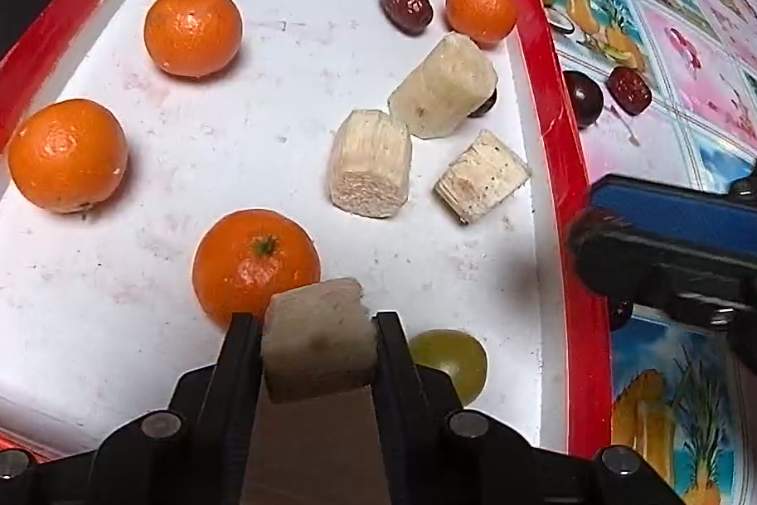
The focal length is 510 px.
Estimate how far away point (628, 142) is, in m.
0.242
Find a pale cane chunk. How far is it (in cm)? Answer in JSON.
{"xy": [318, 337], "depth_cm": 10.6}
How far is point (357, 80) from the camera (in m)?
0.210
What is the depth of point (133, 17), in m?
0.208
